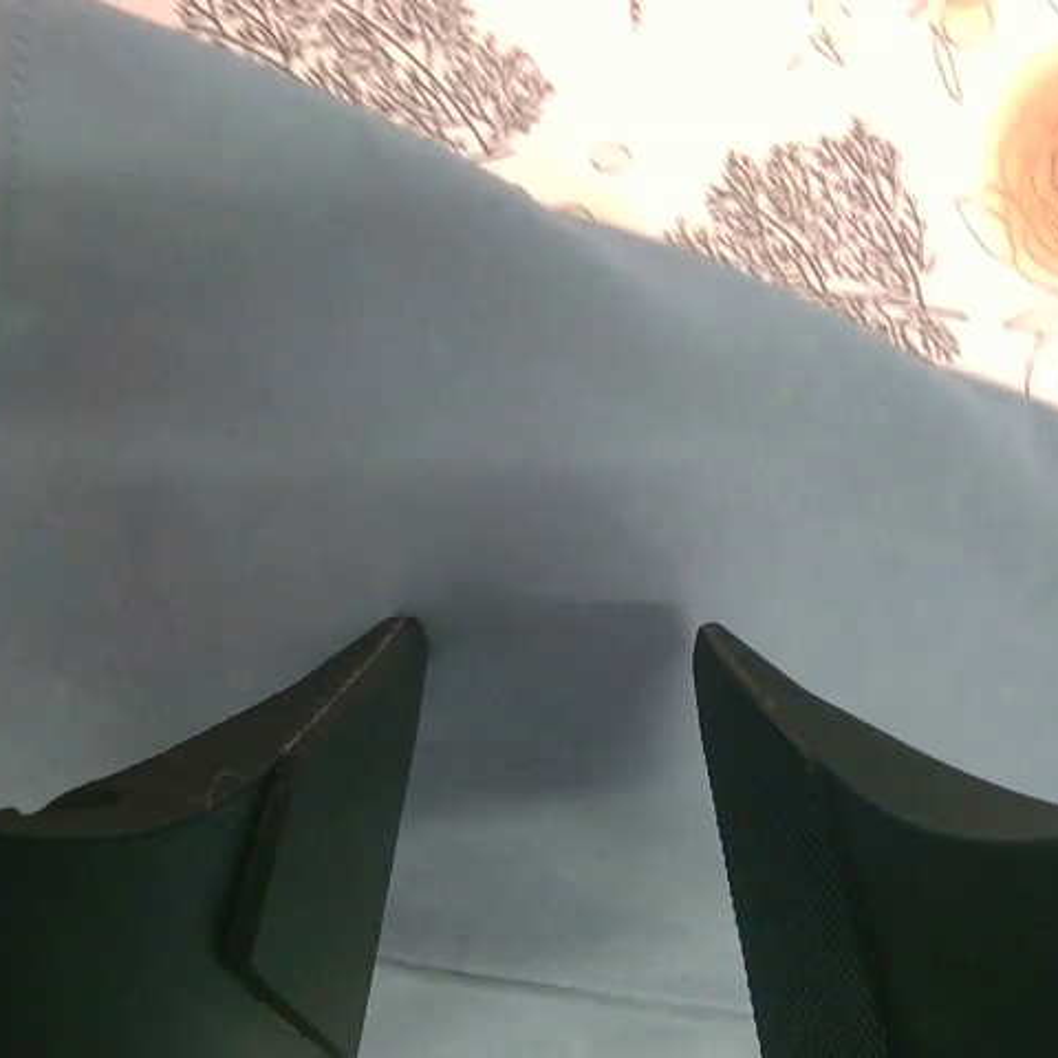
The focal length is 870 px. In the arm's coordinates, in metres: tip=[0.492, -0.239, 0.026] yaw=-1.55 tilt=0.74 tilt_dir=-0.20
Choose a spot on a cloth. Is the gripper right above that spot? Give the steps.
Cloth: at (245, 380)
Going straight down, the gripper lands at: (543, 631)
Error right in the image ≈ -0.049 m
Error up in the image ≈ 0.044 m
Image right, in the arm's axes = (cos(yaw), sin(yaw)) = (cos(-1.55), sin(-1.55)) = (0.021, -1.000)
Image up, in the arm's axes = (-sin(yaw), cos(yaw)) = (1.000, 0.021)
Move = error right × image right + error up × image up = -0.049 × (0.021, -1.000) + 0.044 × (1.000, 0.021) = (0.043, 0.050) m
New position = tip + move = (0.492, -0.239) + (0.043, 0.050) = (0.535, -0.189) m
Length of the move = √(0.043² + 0.050²) = 0.066 m
Lined up (within 0.02 m)? 0.066 ≥ 0.02, so no
